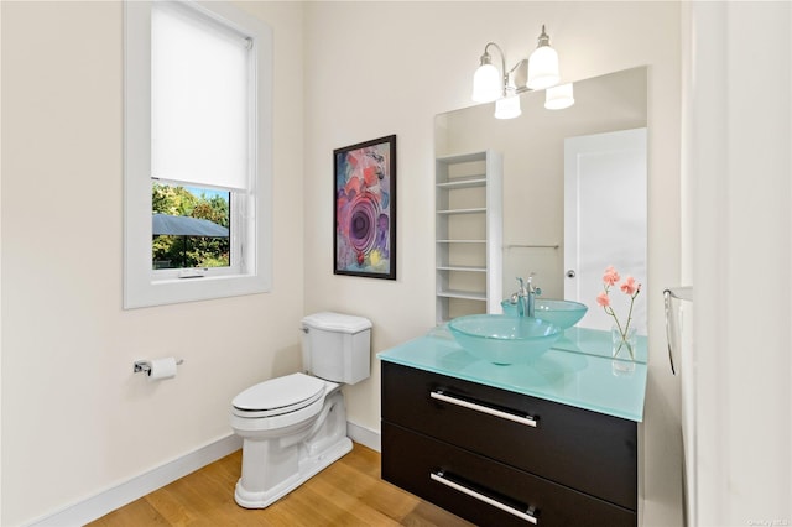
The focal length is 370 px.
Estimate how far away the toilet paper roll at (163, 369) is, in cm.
181.4
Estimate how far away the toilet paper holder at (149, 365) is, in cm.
180.9
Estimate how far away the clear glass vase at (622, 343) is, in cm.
141.4
